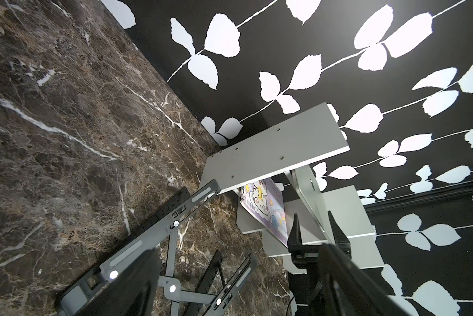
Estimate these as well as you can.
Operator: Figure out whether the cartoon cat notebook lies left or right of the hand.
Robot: Aligning the TCP with the cartoon cat notebook requires a shift to the right.
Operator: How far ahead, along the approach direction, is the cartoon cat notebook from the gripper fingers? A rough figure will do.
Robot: Looking down the gripper's axis, the fingertips are behind the cartoon cat notebook by 35 centimetres.
